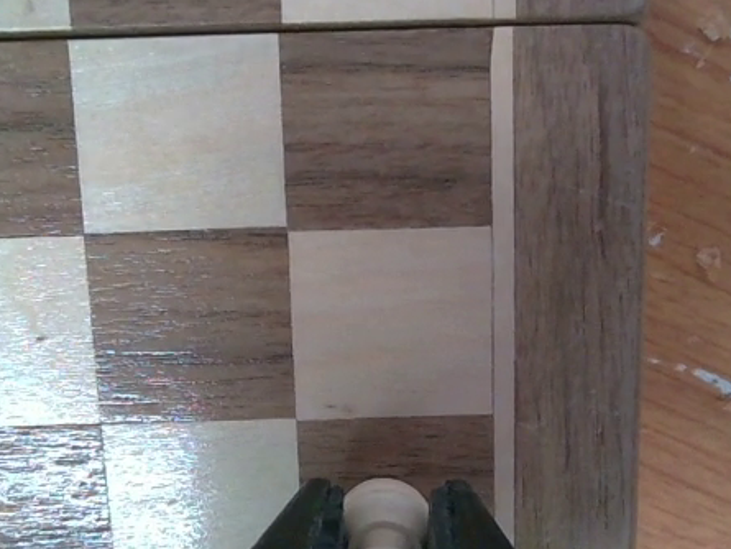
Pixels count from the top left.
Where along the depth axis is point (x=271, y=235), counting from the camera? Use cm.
Roughly 9.7 cm
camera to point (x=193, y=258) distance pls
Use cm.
Roughly 9.8 cm
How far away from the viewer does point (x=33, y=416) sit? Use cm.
Roughly 10.1 cm
